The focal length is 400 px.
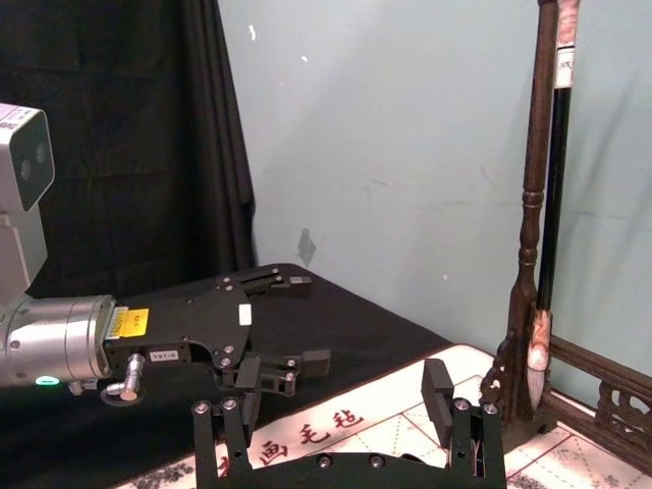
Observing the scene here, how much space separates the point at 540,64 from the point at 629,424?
226mm

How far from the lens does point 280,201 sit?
81.1 cm

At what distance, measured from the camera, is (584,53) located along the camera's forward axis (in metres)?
0.317

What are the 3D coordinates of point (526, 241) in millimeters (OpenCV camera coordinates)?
(138, -2, 273)

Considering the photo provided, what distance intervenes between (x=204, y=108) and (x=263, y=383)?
2.306 feet

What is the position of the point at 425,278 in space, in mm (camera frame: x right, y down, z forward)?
(129, 43, 510)

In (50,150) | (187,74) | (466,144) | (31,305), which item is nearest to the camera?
(50,150)

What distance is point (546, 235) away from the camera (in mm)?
244

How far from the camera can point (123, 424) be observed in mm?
378

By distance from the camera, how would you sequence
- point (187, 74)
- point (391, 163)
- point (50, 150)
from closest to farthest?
point (50, 150), point (391, 163), point (187, 74)

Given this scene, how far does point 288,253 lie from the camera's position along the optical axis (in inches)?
32.60

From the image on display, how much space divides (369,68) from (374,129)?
0.078 metres

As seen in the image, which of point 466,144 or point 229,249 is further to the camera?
point 229,249

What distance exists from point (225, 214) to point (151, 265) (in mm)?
190

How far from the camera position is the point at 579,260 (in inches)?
13.80

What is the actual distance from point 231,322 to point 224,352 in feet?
0.087

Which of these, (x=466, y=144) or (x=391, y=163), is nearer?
(x=466, y=144)

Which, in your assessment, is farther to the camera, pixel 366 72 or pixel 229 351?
pixel 366 72

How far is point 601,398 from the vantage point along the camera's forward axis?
25.1 centimetres

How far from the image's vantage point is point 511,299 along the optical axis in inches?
11.41

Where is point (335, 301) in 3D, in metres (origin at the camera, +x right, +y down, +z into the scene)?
(0.019, 0.087, 0.617)

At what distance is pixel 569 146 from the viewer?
0.339 metres

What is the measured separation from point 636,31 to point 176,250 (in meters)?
0.825
